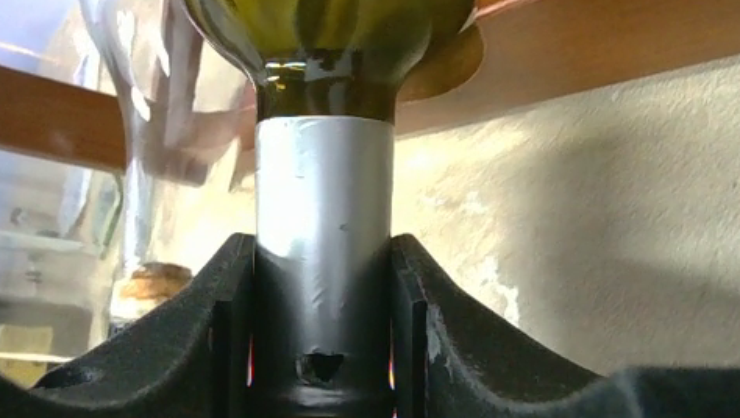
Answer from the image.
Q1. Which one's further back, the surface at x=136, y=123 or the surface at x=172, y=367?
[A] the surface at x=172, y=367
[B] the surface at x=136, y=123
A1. B

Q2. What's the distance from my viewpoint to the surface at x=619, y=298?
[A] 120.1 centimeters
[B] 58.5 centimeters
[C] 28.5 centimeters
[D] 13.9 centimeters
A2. D

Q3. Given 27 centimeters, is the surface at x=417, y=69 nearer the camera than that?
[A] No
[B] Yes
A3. B

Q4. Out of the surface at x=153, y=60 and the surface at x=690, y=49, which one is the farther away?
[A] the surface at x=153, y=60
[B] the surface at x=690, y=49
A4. A

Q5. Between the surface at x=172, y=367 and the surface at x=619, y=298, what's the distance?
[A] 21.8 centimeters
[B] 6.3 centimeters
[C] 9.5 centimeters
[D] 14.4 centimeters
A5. C

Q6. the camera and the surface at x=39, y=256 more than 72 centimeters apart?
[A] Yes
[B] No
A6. B

